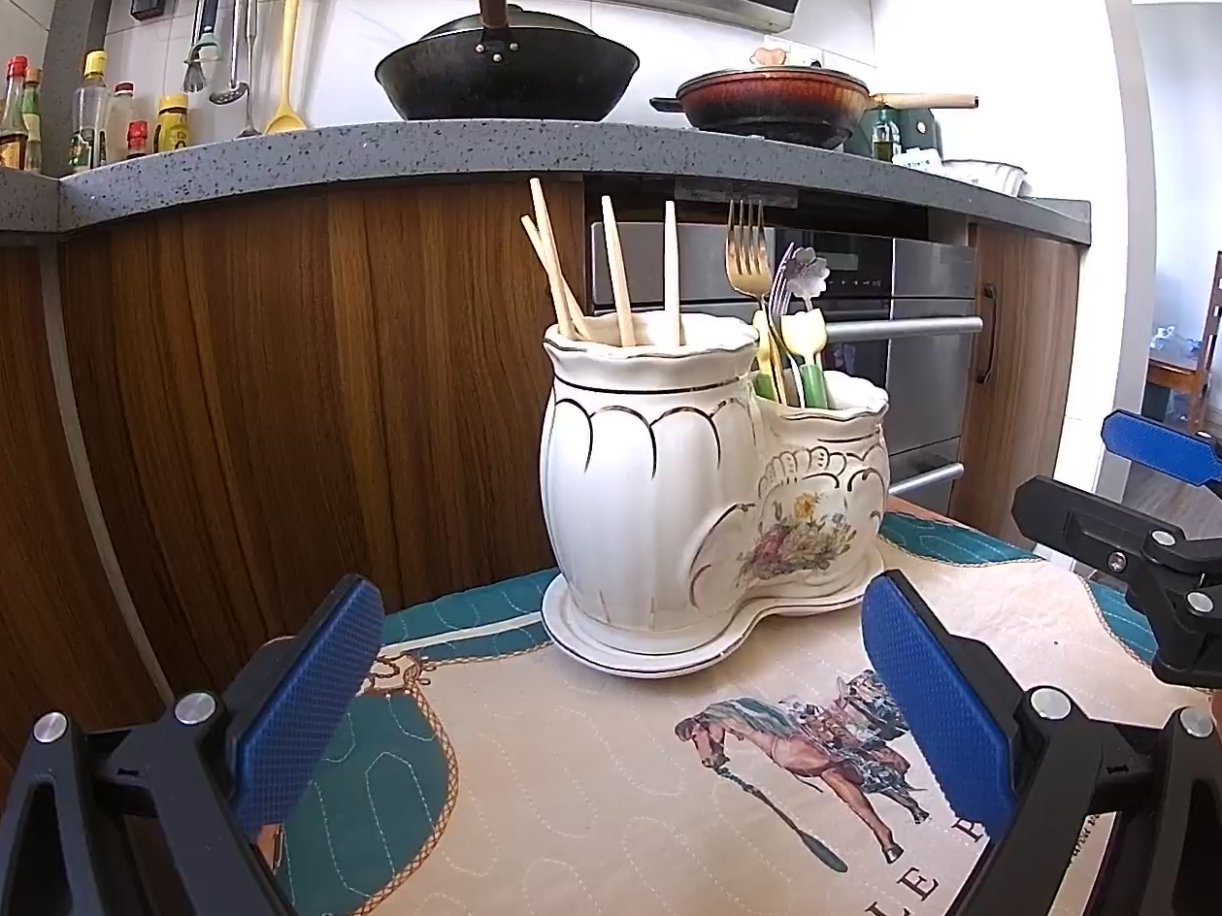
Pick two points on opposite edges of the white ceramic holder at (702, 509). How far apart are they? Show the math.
Real size ≈ 14.9 cm
Opposite edges: (714, 316), (714, 662)
Size in pixels = 662 − 316 = 346 px
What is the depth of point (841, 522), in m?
0.25
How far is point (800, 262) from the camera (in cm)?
31.7
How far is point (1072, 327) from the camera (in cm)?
93.3
